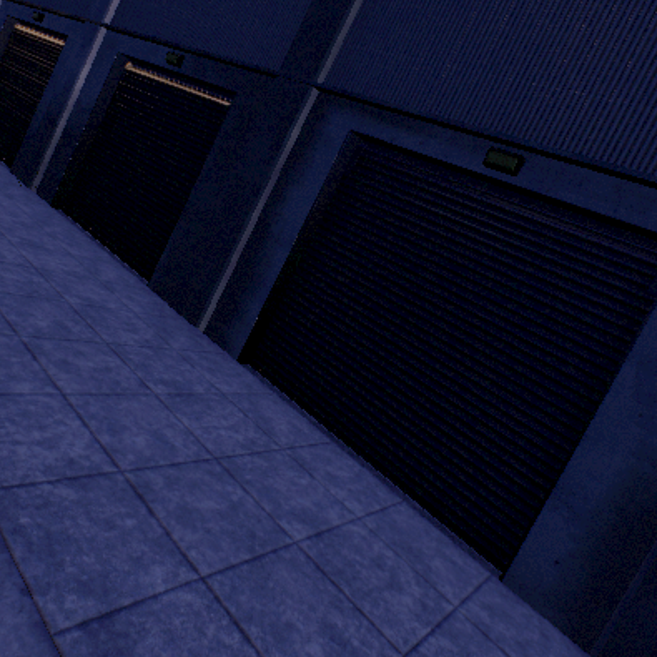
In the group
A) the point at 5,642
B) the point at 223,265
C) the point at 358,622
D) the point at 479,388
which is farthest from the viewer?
the point at 223,265

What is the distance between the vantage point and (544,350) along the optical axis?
725cm

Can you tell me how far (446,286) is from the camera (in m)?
7.97

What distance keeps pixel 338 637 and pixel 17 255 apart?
24.9ft

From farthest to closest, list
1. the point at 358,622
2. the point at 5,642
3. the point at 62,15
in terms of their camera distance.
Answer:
1. the point at 62,15
2. the point at 358,622
3. the point at 5,642

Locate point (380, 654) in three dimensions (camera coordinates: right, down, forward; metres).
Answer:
(0.37, 2.49, 4.67)

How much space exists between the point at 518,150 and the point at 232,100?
6.33 m

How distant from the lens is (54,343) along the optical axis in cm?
646

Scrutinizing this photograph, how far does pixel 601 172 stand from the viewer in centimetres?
665

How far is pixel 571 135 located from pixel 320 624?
20.4ft

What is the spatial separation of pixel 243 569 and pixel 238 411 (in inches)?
115

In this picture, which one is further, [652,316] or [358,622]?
[652,316]

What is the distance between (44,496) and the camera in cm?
419

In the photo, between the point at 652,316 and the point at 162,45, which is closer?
the point at 652,316

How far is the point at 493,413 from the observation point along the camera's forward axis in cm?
753

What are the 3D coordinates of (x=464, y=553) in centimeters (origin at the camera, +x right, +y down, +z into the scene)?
(160, 261, 707)

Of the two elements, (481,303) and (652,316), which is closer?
(652,316)

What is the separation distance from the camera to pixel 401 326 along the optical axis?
828cm

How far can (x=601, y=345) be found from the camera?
22.7ft

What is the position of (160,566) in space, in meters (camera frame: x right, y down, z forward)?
(-1.28, 1.74, 4.22)

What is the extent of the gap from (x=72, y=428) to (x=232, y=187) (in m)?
5.83

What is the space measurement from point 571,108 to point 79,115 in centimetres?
1208

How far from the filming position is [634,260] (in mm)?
6778
